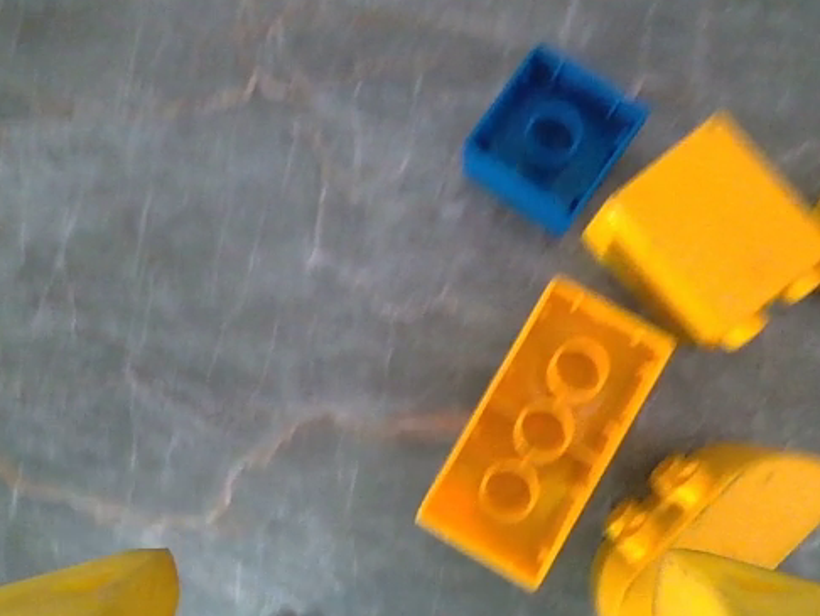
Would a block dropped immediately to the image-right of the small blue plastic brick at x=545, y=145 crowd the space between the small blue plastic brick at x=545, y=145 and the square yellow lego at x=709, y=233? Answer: yes
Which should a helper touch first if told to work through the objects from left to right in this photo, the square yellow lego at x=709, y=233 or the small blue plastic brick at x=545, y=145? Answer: the small blue plastic brick
